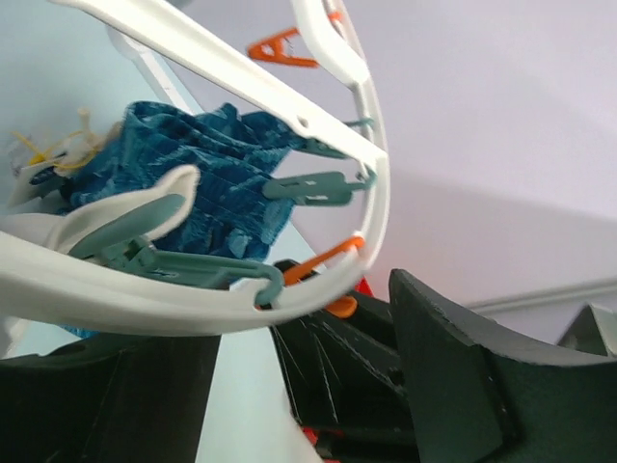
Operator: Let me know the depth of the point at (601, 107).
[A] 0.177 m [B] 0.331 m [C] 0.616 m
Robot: C
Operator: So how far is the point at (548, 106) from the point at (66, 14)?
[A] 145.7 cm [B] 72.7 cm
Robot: B
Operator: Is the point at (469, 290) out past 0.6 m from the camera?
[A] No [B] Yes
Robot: B
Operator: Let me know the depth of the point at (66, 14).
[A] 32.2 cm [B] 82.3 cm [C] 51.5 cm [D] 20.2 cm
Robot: C
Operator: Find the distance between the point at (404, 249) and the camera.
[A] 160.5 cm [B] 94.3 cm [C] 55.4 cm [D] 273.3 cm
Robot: B
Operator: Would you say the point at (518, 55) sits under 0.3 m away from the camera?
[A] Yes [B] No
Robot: B
